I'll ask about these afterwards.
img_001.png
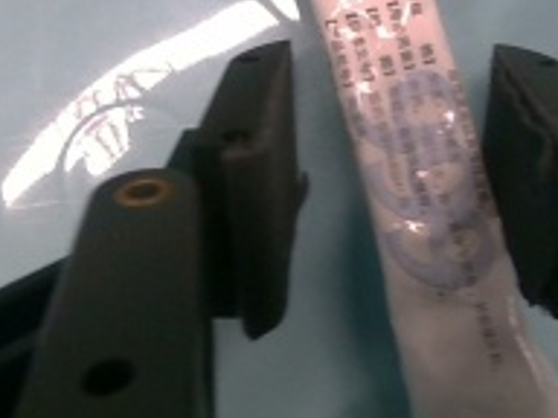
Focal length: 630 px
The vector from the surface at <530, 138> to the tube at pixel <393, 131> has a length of 1.9 cm.
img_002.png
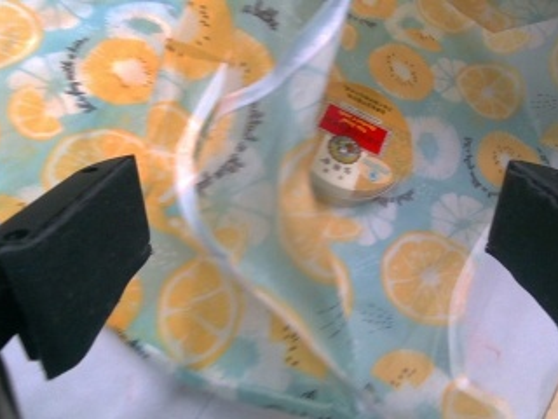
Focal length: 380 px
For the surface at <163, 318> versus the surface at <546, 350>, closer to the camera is the surface at <163, 318>.
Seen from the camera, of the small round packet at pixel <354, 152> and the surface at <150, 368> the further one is the small round packet at pixel <354, 152>.
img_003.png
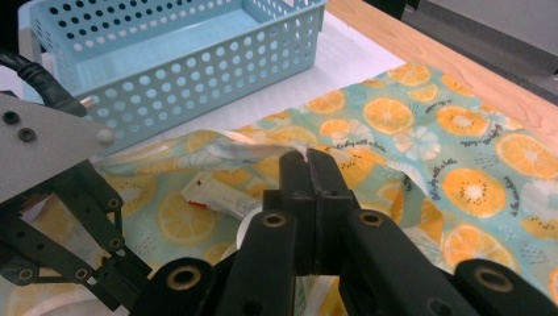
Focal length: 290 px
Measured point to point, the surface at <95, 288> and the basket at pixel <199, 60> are 19.9 cm apart.
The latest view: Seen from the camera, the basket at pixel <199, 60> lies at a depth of 26.7 cm.
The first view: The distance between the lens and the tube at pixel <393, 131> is 8.7 cm.
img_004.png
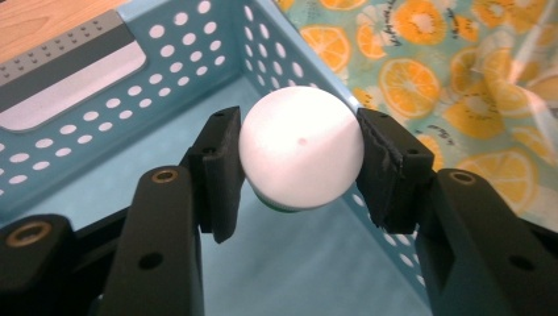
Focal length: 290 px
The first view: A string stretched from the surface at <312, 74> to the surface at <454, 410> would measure 5.7 cm.
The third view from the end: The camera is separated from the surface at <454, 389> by 18.1 cm.
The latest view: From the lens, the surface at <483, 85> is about 21.9 cm away.
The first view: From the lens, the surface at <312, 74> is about 10.6 cm away.
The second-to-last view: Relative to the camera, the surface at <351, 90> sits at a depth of 32.6 cm.
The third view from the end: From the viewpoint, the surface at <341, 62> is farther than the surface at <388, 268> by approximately 5.1 cm.
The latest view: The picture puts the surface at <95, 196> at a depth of 19.2 cm.
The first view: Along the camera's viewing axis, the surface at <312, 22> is 10.5 cm out.
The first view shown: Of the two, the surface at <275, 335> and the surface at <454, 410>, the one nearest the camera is the surface at <454, 410>.
